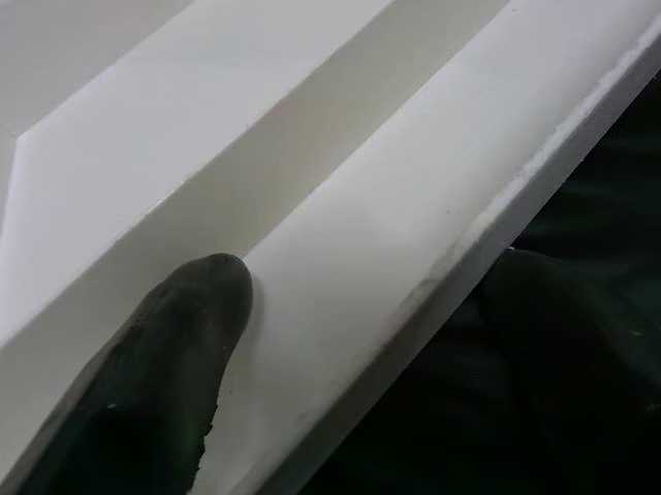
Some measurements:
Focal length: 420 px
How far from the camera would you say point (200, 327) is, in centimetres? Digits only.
7.0
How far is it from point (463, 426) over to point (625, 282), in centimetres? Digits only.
4.9
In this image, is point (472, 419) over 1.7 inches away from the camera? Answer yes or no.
yes
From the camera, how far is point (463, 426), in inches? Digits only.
3.4
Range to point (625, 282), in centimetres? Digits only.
9.3
